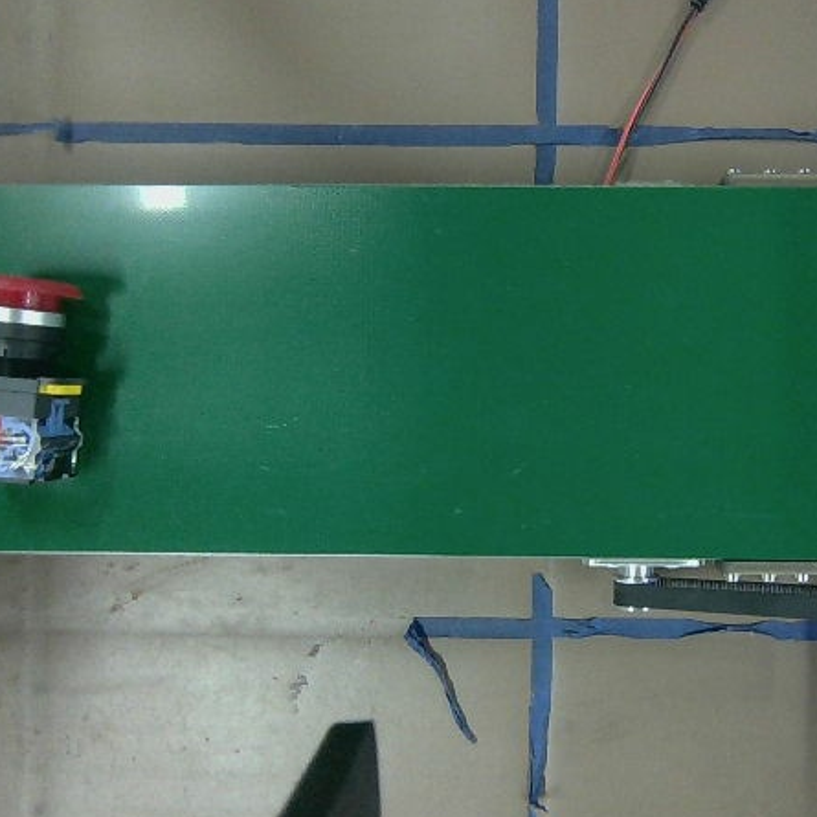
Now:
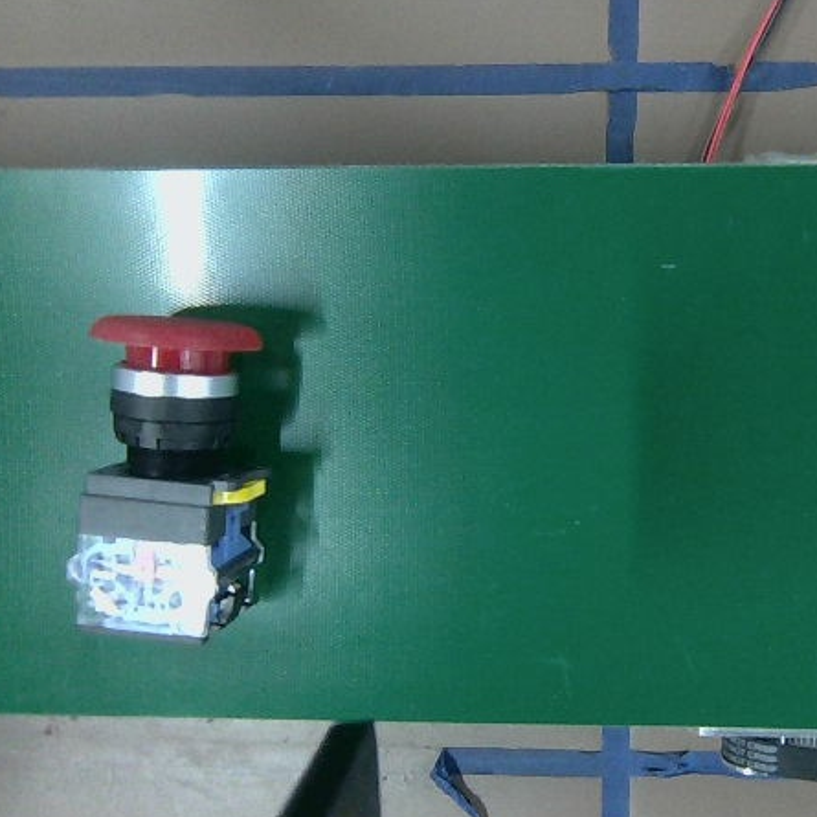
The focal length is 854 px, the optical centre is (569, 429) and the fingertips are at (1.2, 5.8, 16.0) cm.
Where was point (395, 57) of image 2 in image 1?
[386, 119]
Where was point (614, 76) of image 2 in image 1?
[540, 134]
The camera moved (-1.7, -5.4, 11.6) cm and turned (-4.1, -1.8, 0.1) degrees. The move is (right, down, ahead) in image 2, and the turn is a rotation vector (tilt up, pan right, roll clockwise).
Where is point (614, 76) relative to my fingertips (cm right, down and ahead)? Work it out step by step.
In image 1: (540, 134)
Lens distortion: small
With the camera's turn undone = (540, 134) rotated by (4.1, 1.8, -0.1) degrees = (566, 64)
Disparity in x = 566 - 614 = -48 px
Pixels from centre = 566 - 569 = -3 px
Depth = (focal length × move right - pixels from centre × move ahead) / disparity = (854 × (-1.7) - (-3) × 11.6) / (-48) = (-1451.8 - (-34.8)) / (-48) = -1417 / (-48) = 29.5 cm
Right of the camera = (x - centre x) × depth / focal length = (614 - 569) × 29.5 / 854 = 1.6 cm
Down from the camera = (y - centre y) × depth / focal length = (76 - 429) × 29.5 / 854 = -12.2 cm
From the fingertips = (right, down, depth) - fingertips = (1.6, -12.2, 29.5) - (1.2, 5.8, 16.0) = (0.4, -18.0, 13.5) cm
Between the fingers? no
